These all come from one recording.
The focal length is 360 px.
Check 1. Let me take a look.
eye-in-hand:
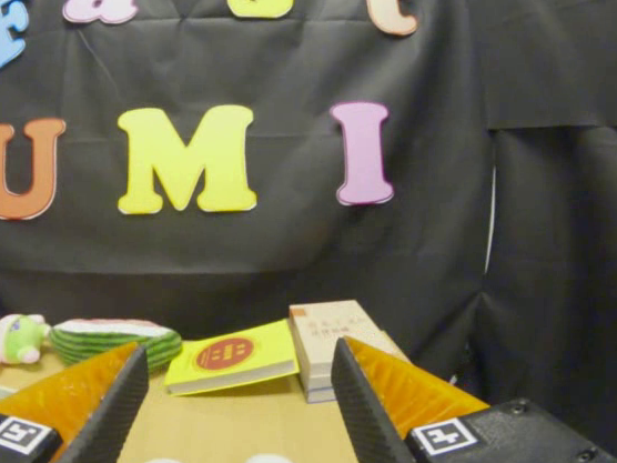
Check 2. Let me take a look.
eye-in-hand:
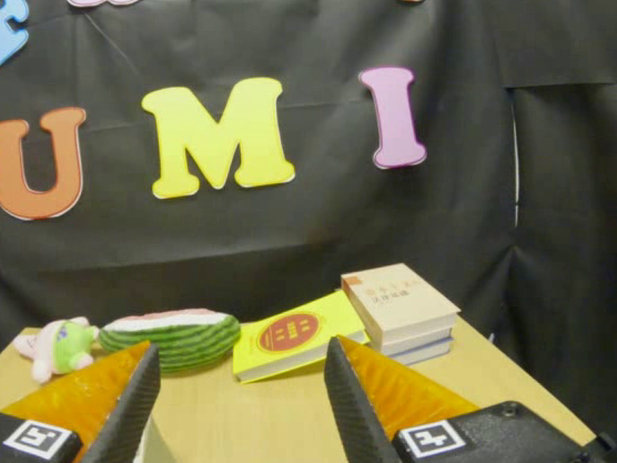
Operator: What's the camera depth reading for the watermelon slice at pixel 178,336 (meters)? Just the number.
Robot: 0.641
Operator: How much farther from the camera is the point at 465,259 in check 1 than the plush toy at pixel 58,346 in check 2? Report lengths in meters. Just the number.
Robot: 0.534
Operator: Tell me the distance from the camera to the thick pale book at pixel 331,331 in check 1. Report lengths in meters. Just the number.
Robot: 0.744
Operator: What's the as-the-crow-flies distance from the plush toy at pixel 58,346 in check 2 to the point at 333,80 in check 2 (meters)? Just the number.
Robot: 1.017
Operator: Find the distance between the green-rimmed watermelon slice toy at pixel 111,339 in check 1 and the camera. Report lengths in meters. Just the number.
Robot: 0.629
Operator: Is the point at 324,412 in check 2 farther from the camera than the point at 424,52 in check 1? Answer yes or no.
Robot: No.
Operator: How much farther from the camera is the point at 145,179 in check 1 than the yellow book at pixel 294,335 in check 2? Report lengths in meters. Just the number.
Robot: 0.181
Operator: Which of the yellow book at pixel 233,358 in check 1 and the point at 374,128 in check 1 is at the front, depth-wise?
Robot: yellow book at pixel 233,358 in check 1
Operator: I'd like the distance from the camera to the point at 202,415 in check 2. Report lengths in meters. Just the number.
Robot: 0.565
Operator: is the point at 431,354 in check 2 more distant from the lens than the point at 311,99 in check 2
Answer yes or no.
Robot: No.
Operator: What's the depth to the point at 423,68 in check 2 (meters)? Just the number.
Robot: 0.960
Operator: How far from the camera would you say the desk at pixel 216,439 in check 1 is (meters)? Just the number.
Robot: 0.531
